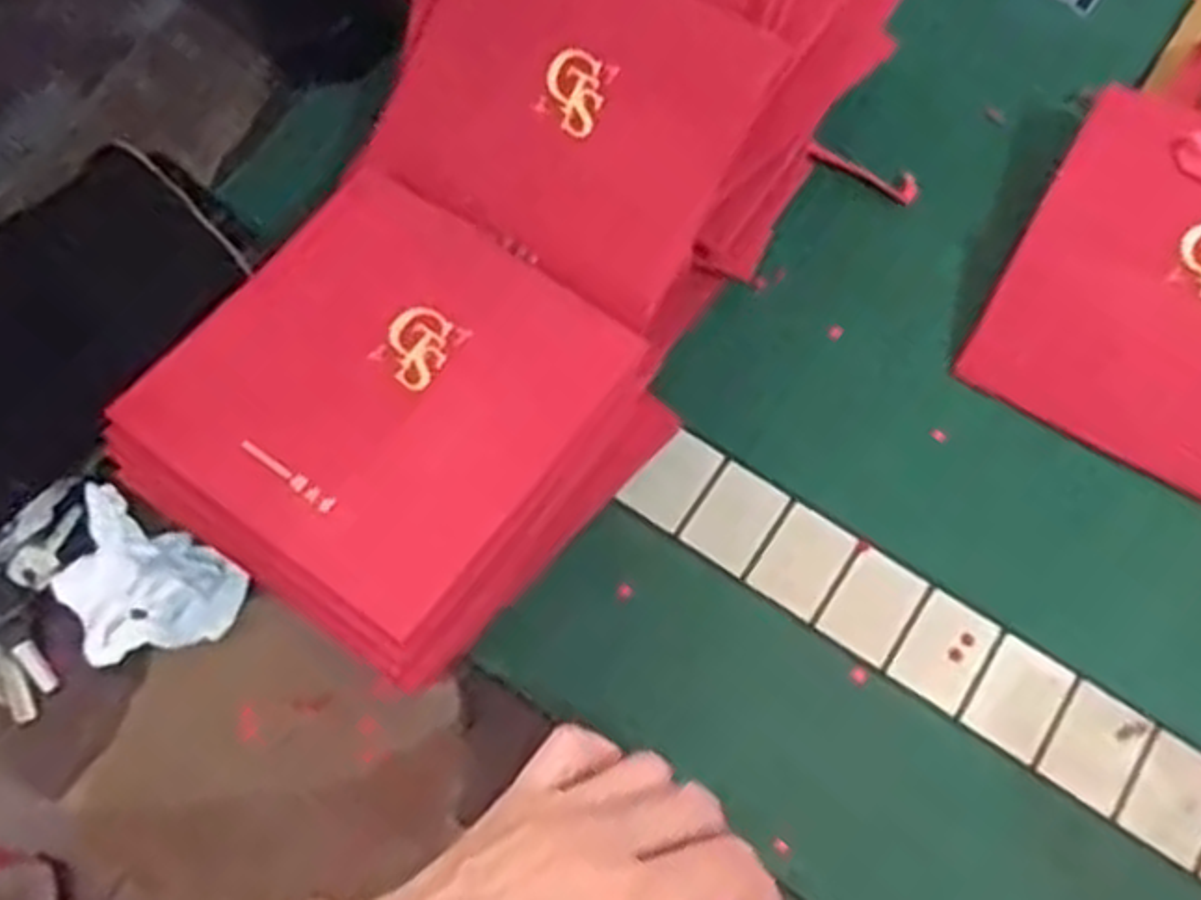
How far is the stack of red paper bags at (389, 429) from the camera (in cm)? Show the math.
Edge pixels: (539, 268), (250, 575)
Real size ≈ 16.1 cm
Size in the image = sqrt((539 - 250)^2 + (575 - 268)^2) = 422 px
Focal length ≈ 1250 px
Distance from the camera = focal length * real size / size in the image = 1250 * 16.1 / 422 = 47.7 cm
